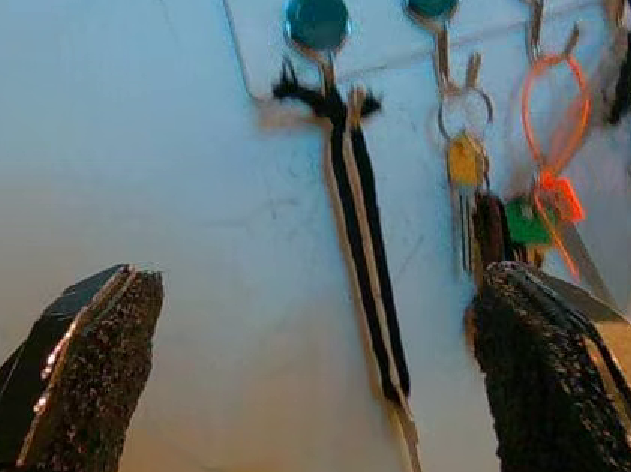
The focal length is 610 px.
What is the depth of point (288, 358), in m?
0.201
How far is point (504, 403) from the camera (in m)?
0.094
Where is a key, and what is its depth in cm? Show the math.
Location: (468, 167)
Endpoints: (467, 132), (467, 271)
Size in pixels = 271 - 132 = 139 px
Actual size ≈ 4.9 cm
Distance from the camera = focal length * actual size / size in pixels = 610 * 4.9 / 139 = 21.5 cm
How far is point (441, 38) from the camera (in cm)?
19.7
